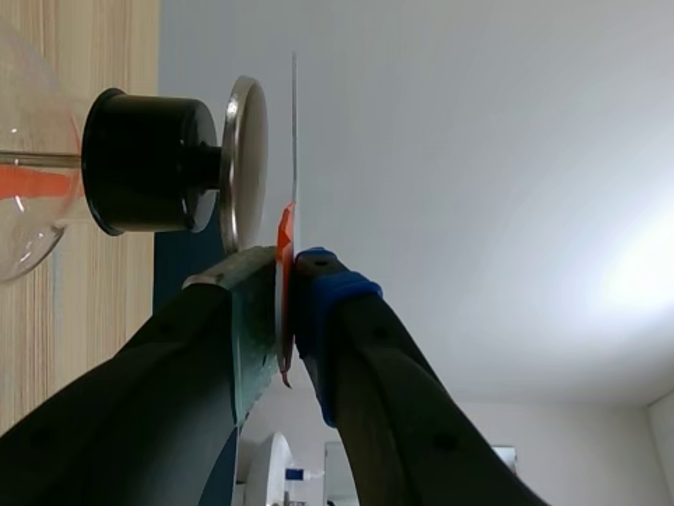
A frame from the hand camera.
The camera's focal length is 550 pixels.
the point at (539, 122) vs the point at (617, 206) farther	the point at (617, 206)
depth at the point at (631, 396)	2.65 m
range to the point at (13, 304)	0.30 m
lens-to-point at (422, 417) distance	0.07 m
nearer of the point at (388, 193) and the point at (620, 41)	the point at (620, 41)
